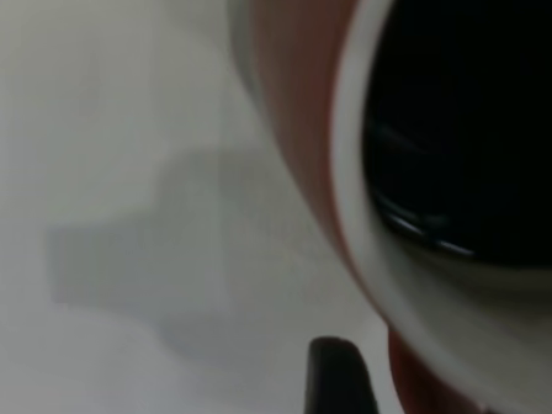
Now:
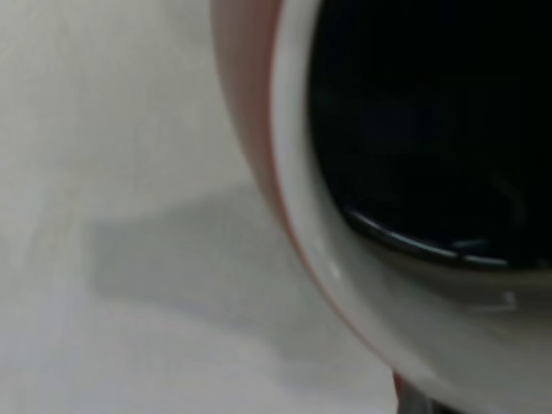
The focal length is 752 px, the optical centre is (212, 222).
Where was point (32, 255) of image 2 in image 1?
out of view
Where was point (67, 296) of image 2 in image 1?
out of view
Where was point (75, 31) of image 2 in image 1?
out of view
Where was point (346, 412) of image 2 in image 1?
out of view
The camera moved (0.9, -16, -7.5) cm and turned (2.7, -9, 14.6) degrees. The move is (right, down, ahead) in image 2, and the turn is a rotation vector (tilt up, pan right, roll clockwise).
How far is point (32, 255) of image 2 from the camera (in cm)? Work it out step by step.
Match in image 1: out of view, so can't triangulate
Estimated depth ≈ 20.1 cm
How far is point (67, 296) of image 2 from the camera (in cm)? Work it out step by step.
Match in image 1: out of view, so can't triangulate
Estimated depth ≈ 20.6 cm
